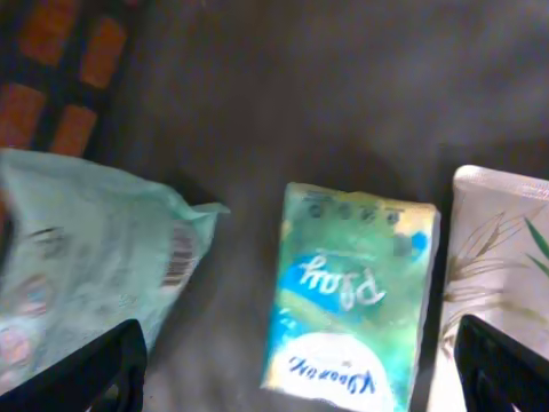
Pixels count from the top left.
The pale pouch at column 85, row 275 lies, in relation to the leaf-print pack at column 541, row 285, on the left side of it in the image.
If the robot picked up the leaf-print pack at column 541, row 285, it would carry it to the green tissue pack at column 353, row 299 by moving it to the left in the frame.
